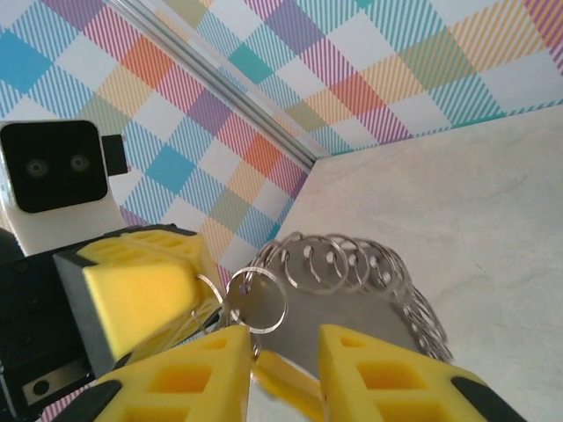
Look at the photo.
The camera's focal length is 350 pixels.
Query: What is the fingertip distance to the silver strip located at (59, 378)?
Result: 4.9 in.
